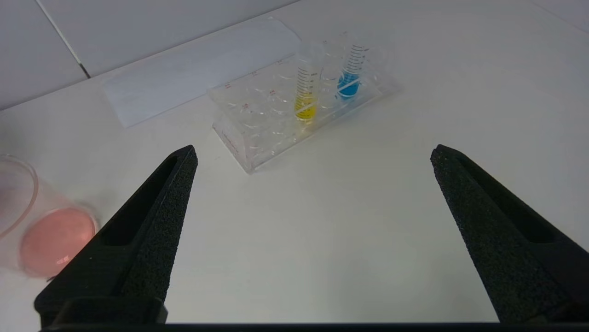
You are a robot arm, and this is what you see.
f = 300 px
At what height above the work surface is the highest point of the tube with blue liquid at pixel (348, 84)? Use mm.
112
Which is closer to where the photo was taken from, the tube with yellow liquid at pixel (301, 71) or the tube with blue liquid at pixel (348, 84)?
tube with yellow liquid
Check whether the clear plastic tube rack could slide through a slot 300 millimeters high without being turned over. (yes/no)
yes
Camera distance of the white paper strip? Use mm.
424
